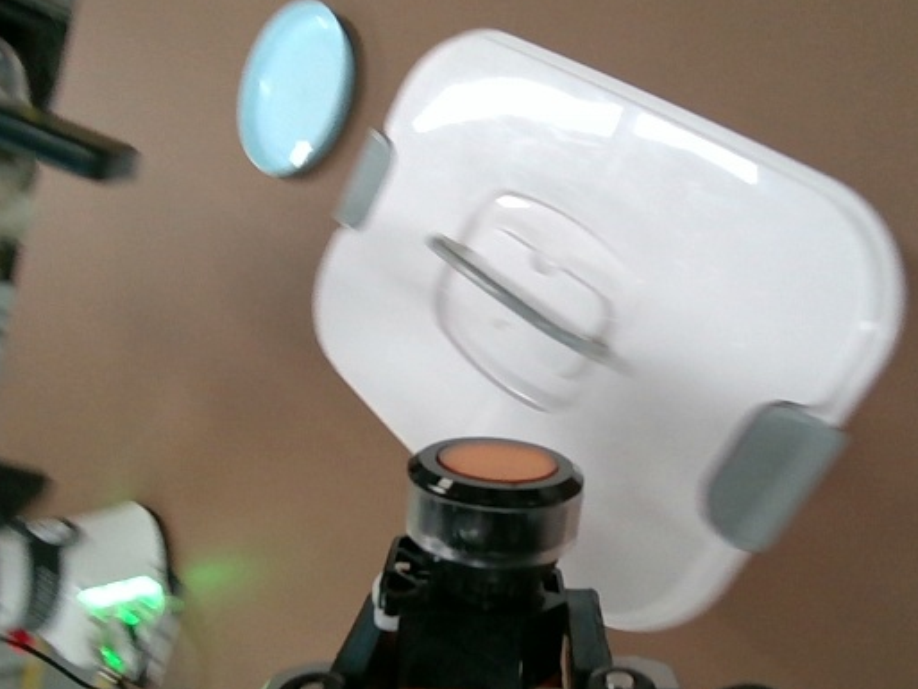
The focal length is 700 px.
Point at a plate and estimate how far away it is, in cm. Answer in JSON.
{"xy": [297, 81], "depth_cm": 72.7}
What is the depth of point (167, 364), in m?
0.875
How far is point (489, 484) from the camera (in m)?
0.127
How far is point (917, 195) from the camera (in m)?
0.402
